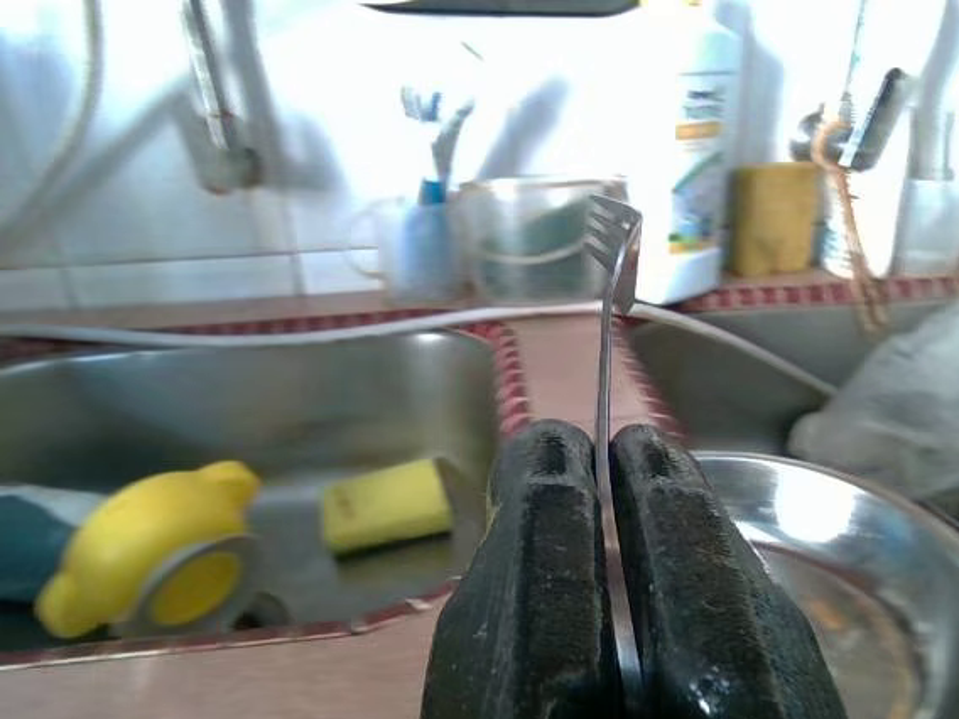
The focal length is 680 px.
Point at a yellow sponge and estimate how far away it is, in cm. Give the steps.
Pixel: (392, 505)
Opposite edges: (323, 521), (444, 492)
Size in pixels = √((444 - 323)² + (521 - 492)²) = 124 px
Physical size ≈ 9.4 cm
Depth = focal length · physical size / size in pixels = 680 · 9.4 / 124 = 51.5 cm
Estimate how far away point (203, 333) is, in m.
0.52
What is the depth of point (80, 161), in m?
0.53
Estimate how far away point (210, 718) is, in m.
0.20
